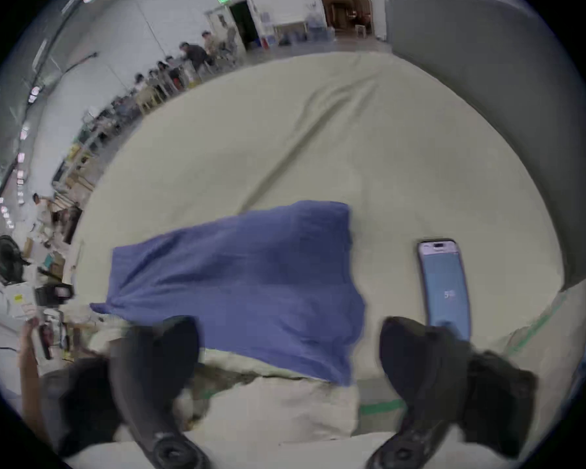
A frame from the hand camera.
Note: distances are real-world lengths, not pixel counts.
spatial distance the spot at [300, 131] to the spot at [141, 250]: 18.0 inches
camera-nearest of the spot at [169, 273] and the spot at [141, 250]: the spot at [169, 273]
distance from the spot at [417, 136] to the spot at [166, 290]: 23.8 inches
